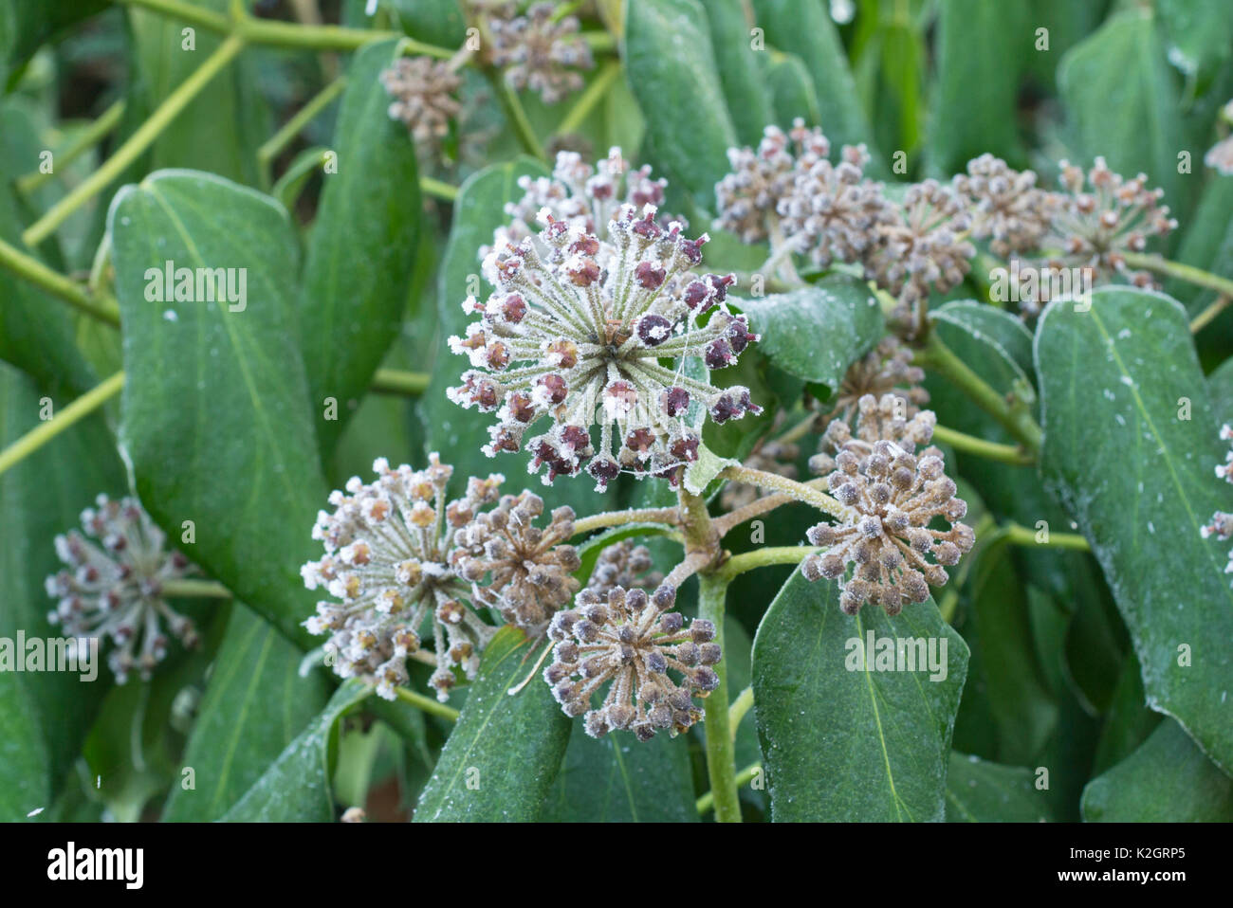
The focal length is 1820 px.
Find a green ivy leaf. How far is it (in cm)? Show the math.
Pixel: (220, 390)
Endpoints: (179, 172), (286, 633)
Size in the image = sqrt((286 - 179)^2 + (633 - 172)^2) = 473 px
Physical size: about 7.0 cm
Distance = focal length * physical size / size in the image = 1820 * 7.0 / 473 = 26.9 cm
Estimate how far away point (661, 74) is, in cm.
27.2
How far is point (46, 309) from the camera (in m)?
0.304
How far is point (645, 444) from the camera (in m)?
0.194
